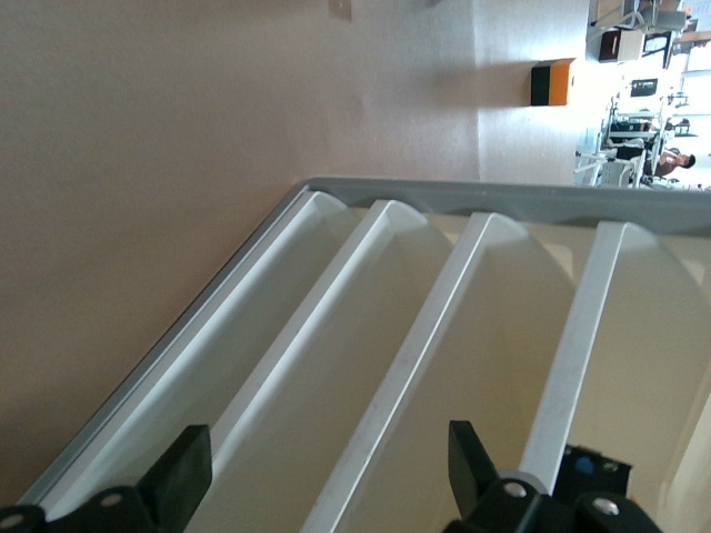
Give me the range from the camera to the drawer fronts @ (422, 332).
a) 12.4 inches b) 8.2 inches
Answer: b
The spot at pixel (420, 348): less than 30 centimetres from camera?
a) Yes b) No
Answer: a
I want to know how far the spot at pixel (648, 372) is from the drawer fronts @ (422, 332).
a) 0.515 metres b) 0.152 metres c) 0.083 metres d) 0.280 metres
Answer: b
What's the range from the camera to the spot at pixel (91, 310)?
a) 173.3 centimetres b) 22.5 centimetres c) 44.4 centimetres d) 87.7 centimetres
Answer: b
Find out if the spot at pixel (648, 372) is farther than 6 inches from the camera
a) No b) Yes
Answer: b
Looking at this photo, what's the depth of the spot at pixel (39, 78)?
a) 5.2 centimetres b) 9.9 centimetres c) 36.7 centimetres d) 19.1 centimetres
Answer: d
